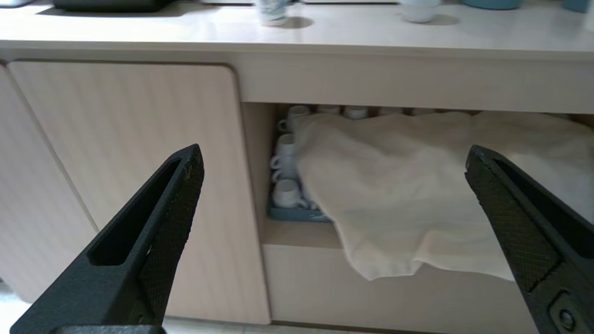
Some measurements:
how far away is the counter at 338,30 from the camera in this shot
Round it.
60 centimeters.

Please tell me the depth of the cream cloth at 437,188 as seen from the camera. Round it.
81 centimeters.

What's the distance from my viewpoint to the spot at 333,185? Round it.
85 centimeters.

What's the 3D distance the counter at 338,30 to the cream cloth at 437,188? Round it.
43 centimeters.

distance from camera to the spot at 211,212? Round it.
80 centimeters.

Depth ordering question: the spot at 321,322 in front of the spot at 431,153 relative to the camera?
Nope.

